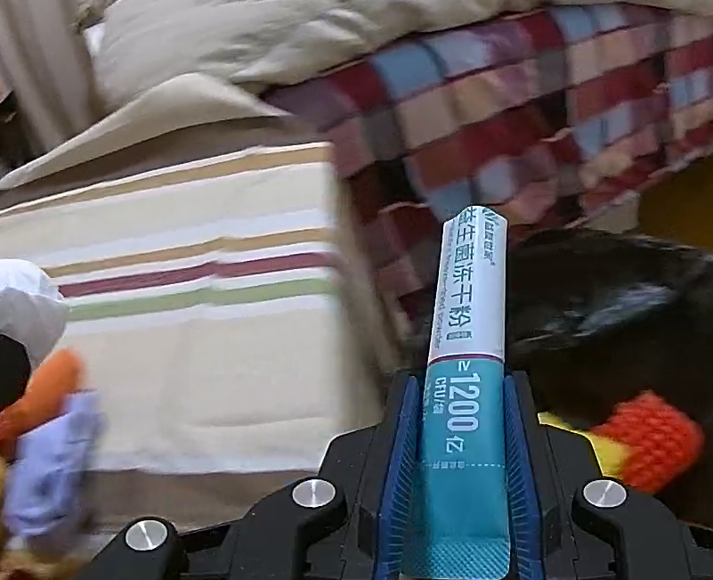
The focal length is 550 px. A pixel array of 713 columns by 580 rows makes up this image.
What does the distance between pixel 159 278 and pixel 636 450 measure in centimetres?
29.9

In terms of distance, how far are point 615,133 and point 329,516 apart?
0.824 m

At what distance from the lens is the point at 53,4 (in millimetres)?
1560

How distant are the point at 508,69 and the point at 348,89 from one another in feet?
0.686

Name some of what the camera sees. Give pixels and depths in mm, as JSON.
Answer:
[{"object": "tissue", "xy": [2, 305], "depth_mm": 131}, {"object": "trash bag", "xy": [683, 330], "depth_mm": 329}, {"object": "bedspread", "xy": [174, 305], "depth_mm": 275}, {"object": "scraps", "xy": [31, 464], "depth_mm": 190}, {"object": "sachet", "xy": [468, 376], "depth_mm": 115}]

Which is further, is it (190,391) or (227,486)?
(190,391)

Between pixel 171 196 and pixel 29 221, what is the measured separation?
0.144m

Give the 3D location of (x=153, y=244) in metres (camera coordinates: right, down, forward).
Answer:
(-0.126, -0.026, 0.321)

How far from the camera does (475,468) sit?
0.103m

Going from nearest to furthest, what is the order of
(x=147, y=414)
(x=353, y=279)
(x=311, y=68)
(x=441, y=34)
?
(x=147, y=414)
(x=353, y=279)
(x=311, y=68)
(x=441, y=34)

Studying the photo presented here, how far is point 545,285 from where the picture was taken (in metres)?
0.354

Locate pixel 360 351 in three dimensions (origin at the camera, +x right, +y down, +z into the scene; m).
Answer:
(0.002, 0.030, 0.267)

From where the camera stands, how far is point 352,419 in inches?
8.62

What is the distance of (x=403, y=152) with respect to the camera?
1.882 ft

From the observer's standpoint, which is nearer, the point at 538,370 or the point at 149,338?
the point at 149,338

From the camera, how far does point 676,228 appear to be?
44.26 inches

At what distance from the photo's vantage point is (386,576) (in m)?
0.070

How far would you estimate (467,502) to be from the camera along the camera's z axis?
0.101m
